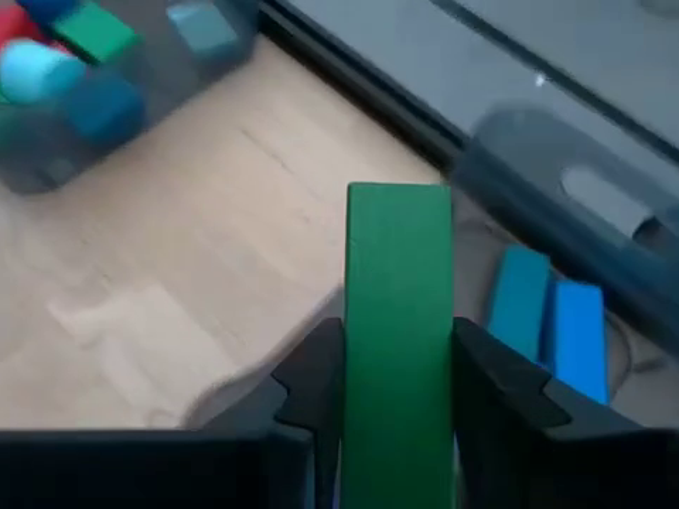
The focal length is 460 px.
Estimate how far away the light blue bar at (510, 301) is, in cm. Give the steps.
True span: about 2.5 cm
Edge pixels: (492, 299), (544, 306)
Span in the image = sqrt((544 - 492)^2 + (306 - 299)^2) = 52 px
Distance = focal length * true span / span in the image = 460 * 2.5 / 52 = 22.1 cm
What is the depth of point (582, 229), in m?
0.222
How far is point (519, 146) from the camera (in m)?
0.204
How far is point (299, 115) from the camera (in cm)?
28.4
